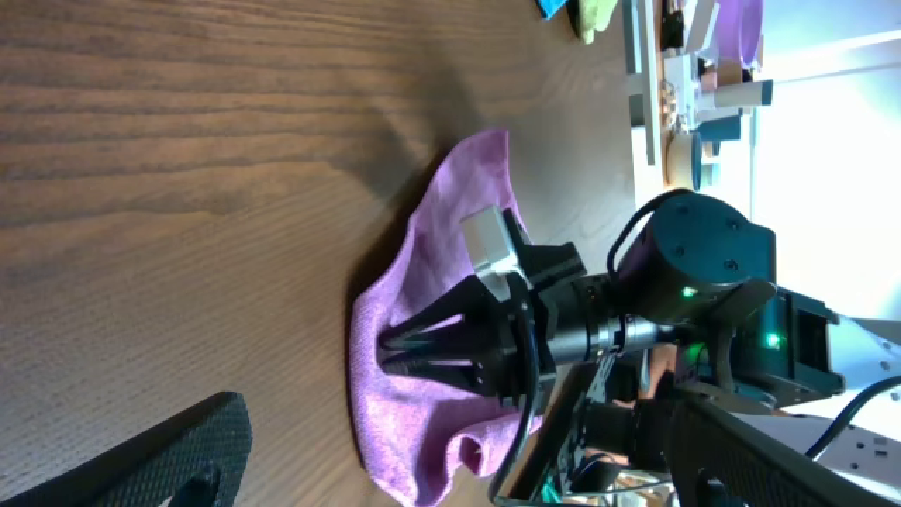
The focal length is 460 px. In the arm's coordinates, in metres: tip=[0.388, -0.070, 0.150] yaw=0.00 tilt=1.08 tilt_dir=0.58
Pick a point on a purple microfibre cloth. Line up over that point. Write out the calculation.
Purple microfibre cloth: at (430, 427)
Going straight down, the gripper lands at: (111, 344)
Offset right in the picture ≈ 0.219 m
Offset up in the picture ≈ -0.091 m
Picture right, in the arm's axes = (cos(yaw), sin(yaw)) = (cos(0.00), sin(0.00)) = (1.000, 0.000)
Picture up, in the arm's axes = (-sin(yaw), cos(yaw)) = (0.000, 1.000)
Move = offset right * picture right + offset up * picture up = 0.219 * (1.000, 0.000) + (-0.091) * (0.000, 1.000) = (0.219, -0.091) m
Goal = tip + move = (0.388, -0.070) + (0.219, -0.091) = (0.607, -0.161) m
Length of the move = sqrt(0.219^2 + (-0.091)^2) = 0.237 m
Lined up to begin with (within 0.02 m)? 0.237 >= 0.02, so no
